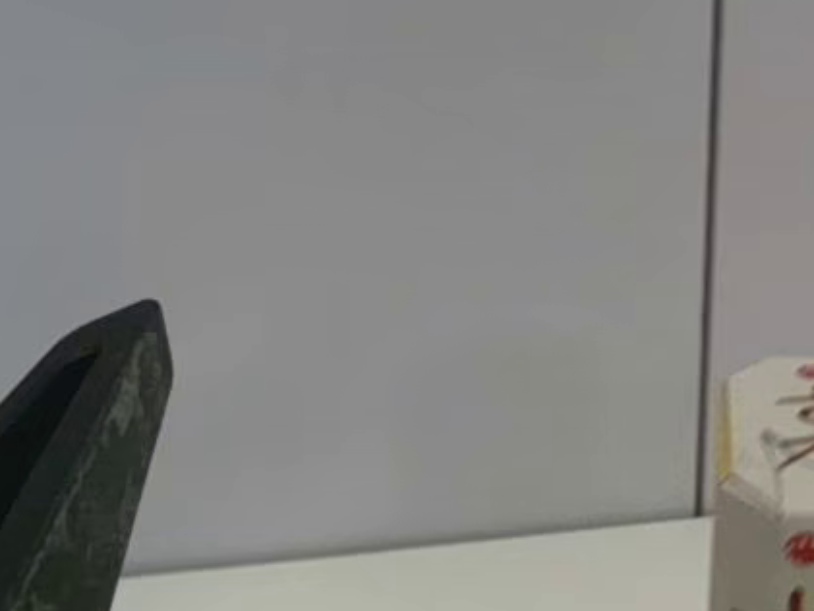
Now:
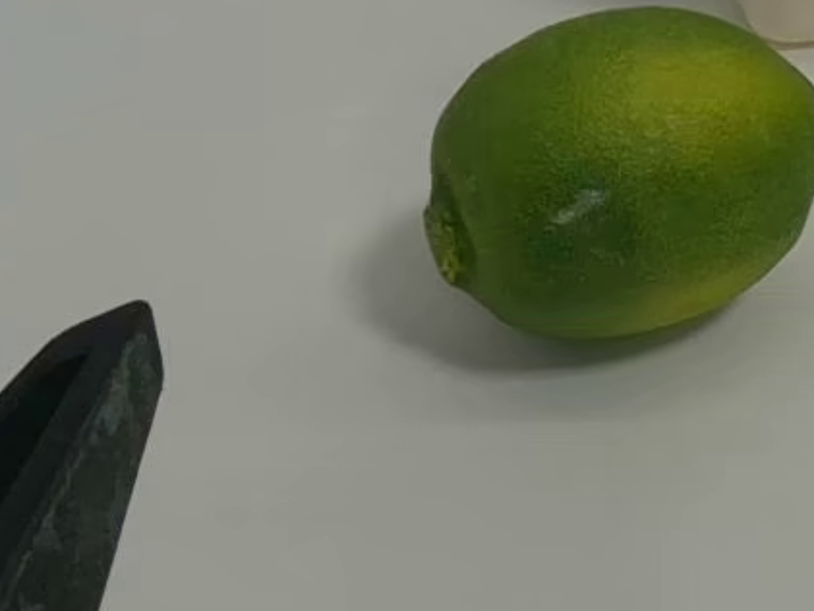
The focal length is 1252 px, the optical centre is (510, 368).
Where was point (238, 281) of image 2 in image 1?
out of view
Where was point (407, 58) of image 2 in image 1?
out of view
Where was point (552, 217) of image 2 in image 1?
out of view
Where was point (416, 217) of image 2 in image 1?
out of view
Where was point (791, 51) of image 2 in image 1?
out of view
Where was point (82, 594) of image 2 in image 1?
on the gripper
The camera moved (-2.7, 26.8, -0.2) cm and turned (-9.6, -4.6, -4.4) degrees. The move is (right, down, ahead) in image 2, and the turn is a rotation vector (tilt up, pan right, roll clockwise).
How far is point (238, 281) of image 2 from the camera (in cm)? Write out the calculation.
In image 1: out of view, so can't triangulate
Depth by eye: about 30.8 cm
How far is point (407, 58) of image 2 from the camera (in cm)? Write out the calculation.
In image 1: out of view, so can't triangulate
Depth by eye: about 38.1 cm
